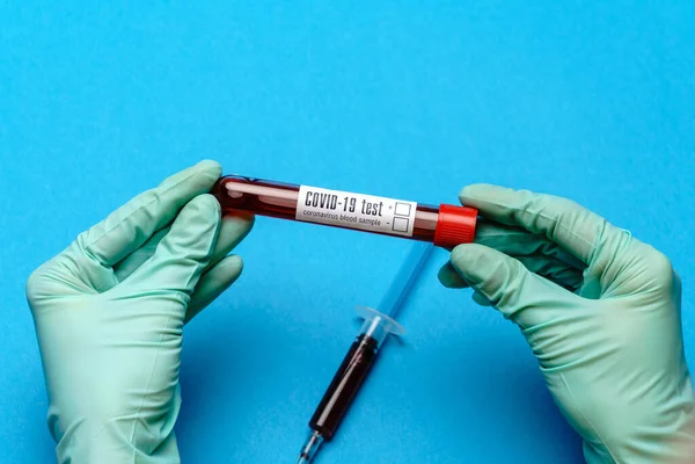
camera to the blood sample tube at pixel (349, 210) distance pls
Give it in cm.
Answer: Approx. 45.2 centimeters
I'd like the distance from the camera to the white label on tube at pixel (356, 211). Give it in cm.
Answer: Approx. 45.2 centimeters
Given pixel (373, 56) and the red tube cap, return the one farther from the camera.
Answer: Pixel (373, 56)
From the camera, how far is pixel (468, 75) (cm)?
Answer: Approx. 56.6 centimeters
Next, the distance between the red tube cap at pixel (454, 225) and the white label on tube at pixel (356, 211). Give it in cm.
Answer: Approx. 4.0 centimeters
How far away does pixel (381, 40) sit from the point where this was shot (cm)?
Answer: Approx. 57.1 centimeters
